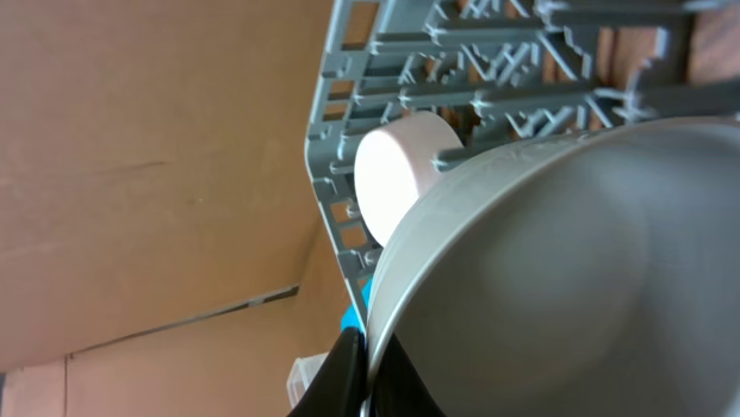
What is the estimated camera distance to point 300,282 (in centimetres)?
110.1

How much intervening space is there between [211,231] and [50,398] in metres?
0.836

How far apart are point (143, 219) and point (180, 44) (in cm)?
32.6

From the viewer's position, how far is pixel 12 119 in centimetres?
36.5

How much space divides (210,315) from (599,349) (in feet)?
4.092

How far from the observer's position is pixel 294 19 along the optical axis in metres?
0.388

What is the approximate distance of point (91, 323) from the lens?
33.79 inches

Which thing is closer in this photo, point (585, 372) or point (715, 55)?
point (585, 372)

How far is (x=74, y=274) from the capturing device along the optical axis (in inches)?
25.45

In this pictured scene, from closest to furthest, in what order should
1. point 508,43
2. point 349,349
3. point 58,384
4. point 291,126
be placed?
point 349,349 → point 508,43 → point 291,126 → point 58,384

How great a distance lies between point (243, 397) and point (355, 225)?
1000 millimetres

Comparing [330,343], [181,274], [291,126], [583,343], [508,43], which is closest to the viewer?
[583,343]

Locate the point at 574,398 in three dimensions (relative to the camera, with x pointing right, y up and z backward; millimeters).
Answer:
(74, -69, -140)

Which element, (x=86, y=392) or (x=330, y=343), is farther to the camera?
(x=86, y=392)

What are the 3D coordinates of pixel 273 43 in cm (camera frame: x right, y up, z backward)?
(-10.1, 17.4, -40.3)

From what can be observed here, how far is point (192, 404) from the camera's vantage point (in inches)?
44.62

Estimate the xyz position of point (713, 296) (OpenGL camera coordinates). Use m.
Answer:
(0.106, -0.027, -0.119)

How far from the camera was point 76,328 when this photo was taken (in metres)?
0.847

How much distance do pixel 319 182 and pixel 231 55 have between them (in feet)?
0.542

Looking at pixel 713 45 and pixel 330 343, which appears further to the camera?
pixel 330 343

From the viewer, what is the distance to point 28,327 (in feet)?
2.469

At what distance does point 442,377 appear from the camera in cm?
13.5

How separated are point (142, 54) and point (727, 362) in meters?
0.447
